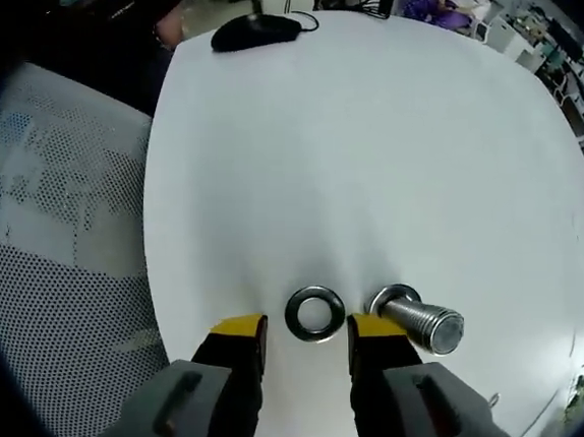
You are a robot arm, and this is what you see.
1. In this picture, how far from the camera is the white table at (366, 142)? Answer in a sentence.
I'd say 15 centimetres.
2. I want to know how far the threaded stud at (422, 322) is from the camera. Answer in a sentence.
It's 7 centimetres away.
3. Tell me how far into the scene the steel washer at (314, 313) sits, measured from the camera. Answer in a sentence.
I'd say 12 centimetres.
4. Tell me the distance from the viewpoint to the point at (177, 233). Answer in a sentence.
Its depth is about 14 centimetres.
